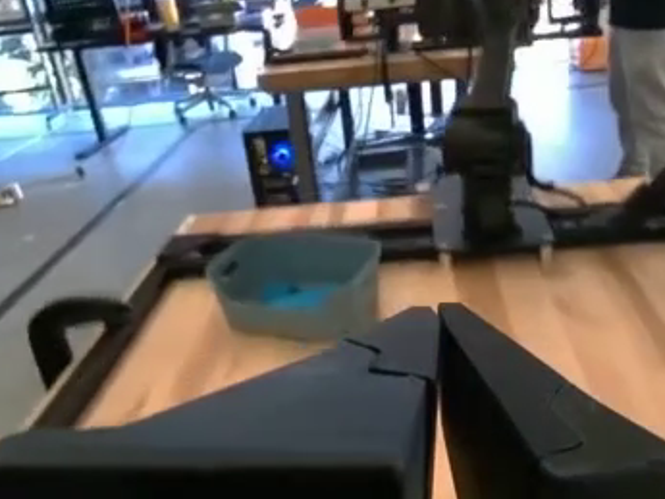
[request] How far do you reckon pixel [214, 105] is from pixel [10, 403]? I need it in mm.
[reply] approximately 3112 mm
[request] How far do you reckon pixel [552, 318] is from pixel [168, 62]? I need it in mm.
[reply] approximately 4312 mm
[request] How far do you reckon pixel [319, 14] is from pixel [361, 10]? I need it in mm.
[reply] approximately 1894 mm
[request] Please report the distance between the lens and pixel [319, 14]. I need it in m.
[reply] approximately 2.213 m
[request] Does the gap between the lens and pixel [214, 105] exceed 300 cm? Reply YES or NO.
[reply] YES
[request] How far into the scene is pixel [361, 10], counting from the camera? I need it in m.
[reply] approximately 0.444 m
